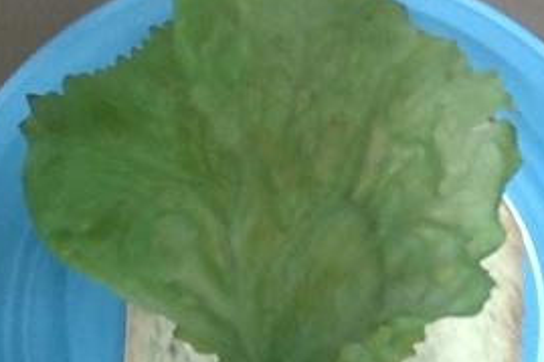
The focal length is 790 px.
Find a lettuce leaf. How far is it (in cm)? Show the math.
Pixel: (280, 178)
Opposite edges: (179, 324), (514, 141)
Size in pixels = √((514 − 179)² + (324 − 141)²) = 382 px
Real size ≈ 7.8 cm
Distance = focal length × real size ÷ size in pixels = 790 × 7.8 ÷ 382 = 16.1 cm
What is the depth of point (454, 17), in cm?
20.2
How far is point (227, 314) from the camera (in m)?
0.149
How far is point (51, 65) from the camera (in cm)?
19.8
